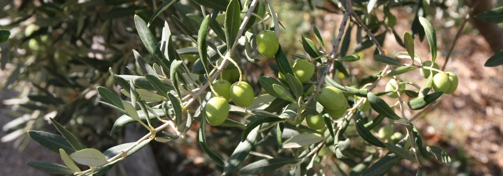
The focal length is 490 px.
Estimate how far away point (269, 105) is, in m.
0.411
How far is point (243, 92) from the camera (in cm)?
35.8
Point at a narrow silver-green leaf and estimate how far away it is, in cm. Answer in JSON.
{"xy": [429, 36], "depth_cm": 42.0}
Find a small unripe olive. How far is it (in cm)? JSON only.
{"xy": [332, 99], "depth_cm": 37.6}
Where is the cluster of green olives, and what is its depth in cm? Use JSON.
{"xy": [222, 100], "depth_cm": 35.2}
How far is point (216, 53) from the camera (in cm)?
42.7
